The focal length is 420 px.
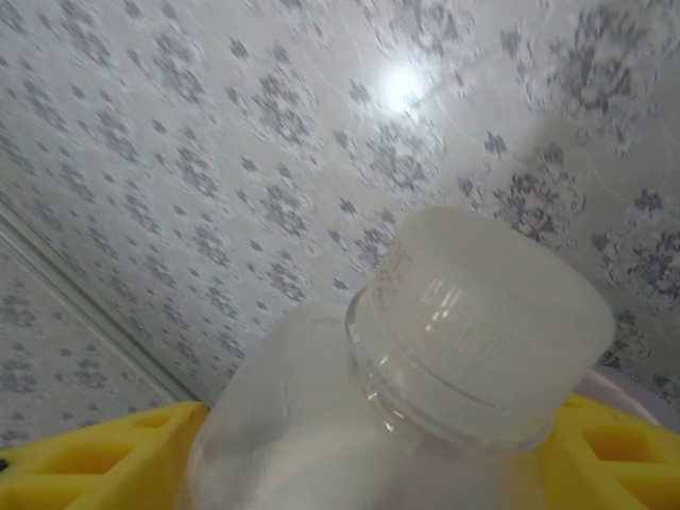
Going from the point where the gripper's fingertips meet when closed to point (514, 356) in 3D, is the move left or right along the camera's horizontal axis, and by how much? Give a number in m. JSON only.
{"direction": "right", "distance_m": 0.025}

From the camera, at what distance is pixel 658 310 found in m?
0.260

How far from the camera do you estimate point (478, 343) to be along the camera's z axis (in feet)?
0.206

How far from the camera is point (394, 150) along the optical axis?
26.8 cm

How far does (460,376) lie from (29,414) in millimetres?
666

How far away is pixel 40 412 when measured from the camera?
0.547m

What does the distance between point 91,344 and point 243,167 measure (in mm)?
450

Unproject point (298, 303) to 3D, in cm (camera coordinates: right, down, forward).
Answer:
(-4.4, 4.8, 41.7)

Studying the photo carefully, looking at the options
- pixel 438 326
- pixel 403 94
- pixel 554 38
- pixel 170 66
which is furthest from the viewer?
pixel 170 66

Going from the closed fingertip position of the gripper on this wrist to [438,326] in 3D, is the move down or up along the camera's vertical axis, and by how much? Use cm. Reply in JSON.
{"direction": "up", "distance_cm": 2.4}

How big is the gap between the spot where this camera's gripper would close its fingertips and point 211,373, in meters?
0.582

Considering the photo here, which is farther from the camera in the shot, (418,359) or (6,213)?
(6,213)

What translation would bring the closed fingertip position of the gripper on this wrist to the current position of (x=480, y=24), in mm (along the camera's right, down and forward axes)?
(68, -150, 112)

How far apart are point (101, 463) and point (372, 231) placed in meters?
0.266

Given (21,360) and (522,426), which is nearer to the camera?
(522,426)

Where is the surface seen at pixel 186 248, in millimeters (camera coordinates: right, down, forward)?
(-164, -8, 438)

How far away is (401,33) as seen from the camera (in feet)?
0.732

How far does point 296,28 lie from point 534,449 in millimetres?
249

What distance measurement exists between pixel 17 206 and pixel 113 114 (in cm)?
29.8

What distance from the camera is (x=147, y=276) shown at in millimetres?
515

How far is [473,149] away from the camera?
246 mm

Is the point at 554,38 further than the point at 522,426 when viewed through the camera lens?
Yes

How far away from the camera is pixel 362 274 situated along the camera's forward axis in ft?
1.156

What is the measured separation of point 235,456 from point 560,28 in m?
0.222

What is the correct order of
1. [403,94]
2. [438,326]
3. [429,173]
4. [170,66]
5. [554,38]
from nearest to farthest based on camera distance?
[438,326]
[554,38]
[403,94]
[429,173]
[170,66]

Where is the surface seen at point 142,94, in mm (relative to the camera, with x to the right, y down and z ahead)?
(-158, -129, 328)

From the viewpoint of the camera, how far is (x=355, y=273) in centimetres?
35.5
